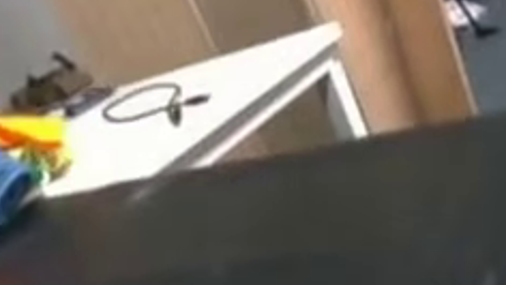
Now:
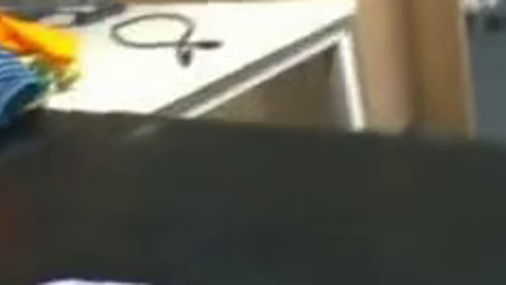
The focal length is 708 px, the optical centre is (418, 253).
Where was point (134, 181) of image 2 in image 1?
[135, 243]
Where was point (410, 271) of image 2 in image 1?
[449, 264]
